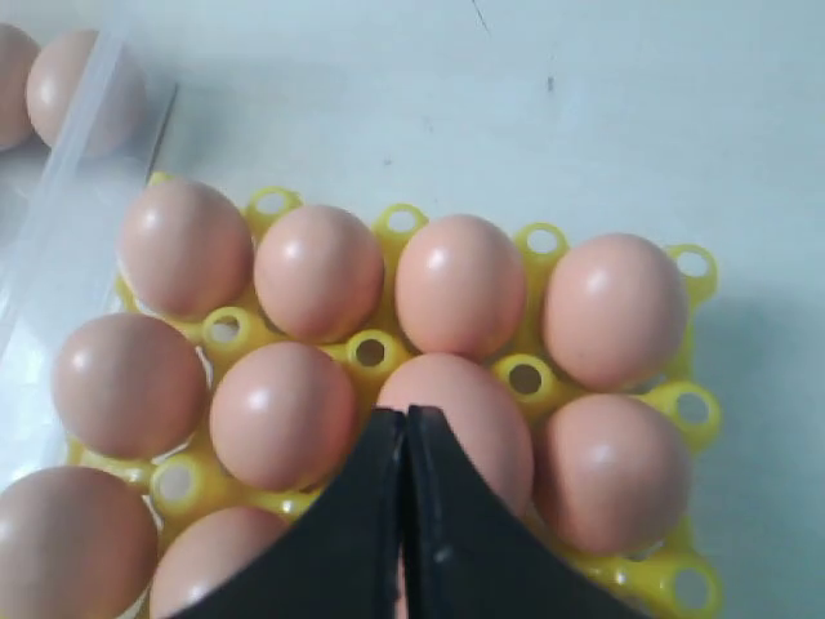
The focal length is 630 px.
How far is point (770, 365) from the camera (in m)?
0.235
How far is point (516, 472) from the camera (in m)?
0.159
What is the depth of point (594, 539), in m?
0.161
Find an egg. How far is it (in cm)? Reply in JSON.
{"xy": [126, 374], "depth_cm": 17.9}
